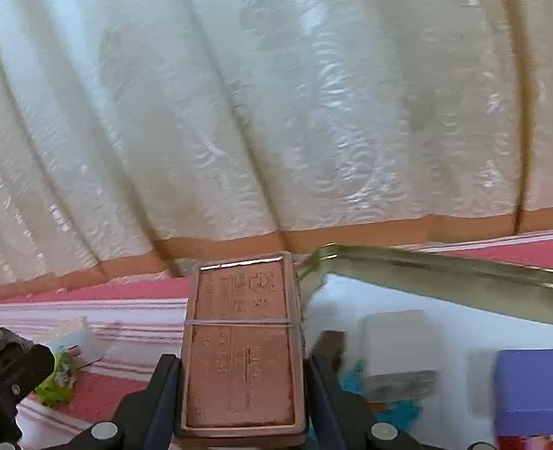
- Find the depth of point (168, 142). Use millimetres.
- Around 347 mm.
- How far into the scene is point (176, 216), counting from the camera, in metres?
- Around 0.401 m.
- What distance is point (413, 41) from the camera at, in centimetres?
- Around 28.3 cm.
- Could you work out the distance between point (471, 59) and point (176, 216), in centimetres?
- Around 36.0 cm.
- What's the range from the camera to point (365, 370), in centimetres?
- Around 15.5 cm.
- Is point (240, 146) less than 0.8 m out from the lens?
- Yes.
